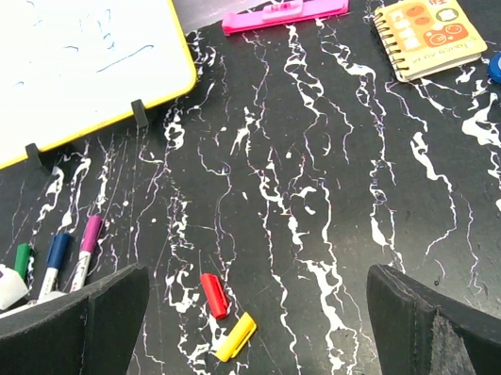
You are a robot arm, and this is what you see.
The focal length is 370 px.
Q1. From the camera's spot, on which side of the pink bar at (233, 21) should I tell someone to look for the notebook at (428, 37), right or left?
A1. right

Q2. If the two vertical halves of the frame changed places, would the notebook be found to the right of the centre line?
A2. no

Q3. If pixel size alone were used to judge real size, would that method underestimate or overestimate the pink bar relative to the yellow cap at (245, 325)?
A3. underestimate

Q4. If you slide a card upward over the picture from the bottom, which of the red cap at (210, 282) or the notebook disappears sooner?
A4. the red cap

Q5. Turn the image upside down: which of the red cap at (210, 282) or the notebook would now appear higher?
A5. the red cap

